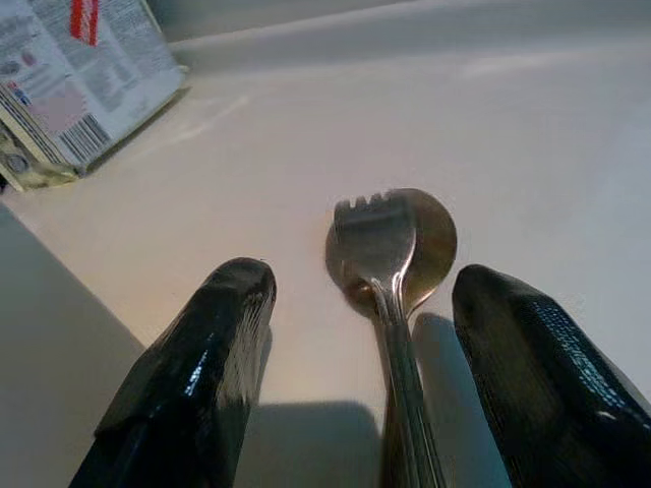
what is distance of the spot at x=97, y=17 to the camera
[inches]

11.0 inches from the camera.

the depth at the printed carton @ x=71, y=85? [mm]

Around 270 millimetres.

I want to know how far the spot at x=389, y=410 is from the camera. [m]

Around 0.107 metres.

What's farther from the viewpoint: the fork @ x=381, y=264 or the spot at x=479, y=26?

It would be the spot at x=479, y=26.

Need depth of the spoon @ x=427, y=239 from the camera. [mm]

135 millimetres.

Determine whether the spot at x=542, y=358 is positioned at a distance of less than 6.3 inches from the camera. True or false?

True

